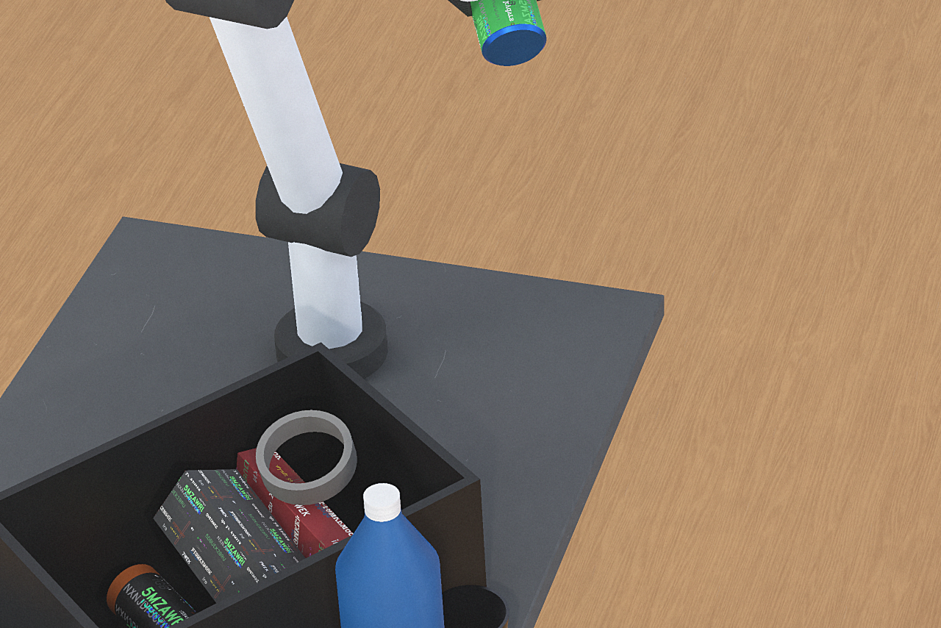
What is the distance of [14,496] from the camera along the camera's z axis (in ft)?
8.940

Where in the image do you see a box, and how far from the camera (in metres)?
(224, 532), 2.731 metres

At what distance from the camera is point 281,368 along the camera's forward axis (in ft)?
9.356

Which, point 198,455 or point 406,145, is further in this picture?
point 406,145

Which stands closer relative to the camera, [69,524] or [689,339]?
[69,524]

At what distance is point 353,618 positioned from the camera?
8.269 feet

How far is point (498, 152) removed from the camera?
4.989 metres

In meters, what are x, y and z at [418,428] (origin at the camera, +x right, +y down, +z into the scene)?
(-0.048, 0.105, 2.770)

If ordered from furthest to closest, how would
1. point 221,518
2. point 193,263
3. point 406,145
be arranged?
1. point 406,145
2. point 193,263
3. point 221,518

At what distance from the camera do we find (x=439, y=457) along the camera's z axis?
8.979ft

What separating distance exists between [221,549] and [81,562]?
0.533ft

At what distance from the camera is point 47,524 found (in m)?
2.766

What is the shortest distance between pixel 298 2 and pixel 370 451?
264.2cm

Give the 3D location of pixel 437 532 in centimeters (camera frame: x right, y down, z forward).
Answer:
(-3.0, 19.6, 270.8)

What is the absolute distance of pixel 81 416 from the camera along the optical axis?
307.9cm

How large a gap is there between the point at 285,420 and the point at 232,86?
2.443 m

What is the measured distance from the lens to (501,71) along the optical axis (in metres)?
5.186

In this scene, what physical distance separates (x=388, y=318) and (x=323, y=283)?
162 mm
